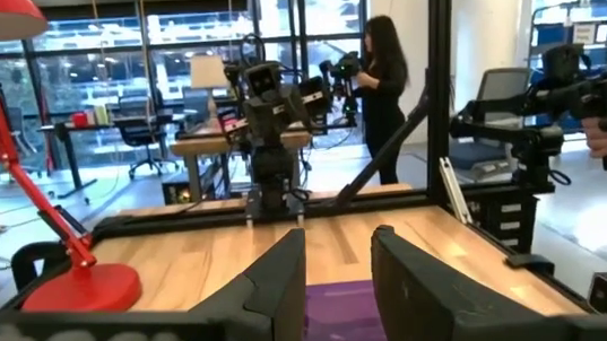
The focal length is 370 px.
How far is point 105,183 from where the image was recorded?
174.15 inches

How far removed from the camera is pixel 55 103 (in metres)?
4.378

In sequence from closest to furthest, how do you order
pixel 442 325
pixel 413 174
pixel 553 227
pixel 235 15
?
pixel 442 325 < pixel 553 227 < pixel 413 174 < pixel 235 15

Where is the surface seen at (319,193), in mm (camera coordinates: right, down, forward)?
(41, 60, 949)

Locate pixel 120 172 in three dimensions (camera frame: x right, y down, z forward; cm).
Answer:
(-232.0, 2.3, 464.5)

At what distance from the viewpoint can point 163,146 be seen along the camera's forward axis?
4.510 meters

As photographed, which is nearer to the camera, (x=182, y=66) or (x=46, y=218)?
(x=46, y=218)

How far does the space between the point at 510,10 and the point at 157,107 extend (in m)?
4.388

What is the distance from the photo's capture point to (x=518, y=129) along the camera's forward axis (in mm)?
861

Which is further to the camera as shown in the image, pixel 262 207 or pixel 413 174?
pixel 413 174

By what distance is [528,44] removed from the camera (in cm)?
450.6

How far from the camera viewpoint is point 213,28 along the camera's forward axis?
4.305 m

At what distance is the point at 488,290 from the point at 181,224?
779mm

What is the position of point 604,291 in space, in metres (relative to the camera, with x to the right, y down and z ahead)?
(0.339, 0.137, 0.400)

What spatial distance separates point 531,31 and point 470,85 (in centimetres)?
98.6

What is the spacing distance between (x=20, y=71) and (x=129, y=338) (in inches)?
218.54

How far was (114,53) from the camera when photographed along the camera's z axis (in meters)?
4.304

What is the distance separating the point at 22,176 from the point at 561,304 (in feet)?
2.515

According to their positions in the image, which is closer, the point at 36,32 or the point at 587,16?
the point at 36,32

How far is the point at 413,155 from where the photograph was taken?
3922mm

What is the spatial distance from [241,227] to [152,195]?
3.475m

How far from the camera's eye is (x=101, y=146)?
4.592 metres

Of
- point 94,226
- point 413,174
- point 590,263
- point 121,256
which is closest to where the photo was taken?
point 121,256
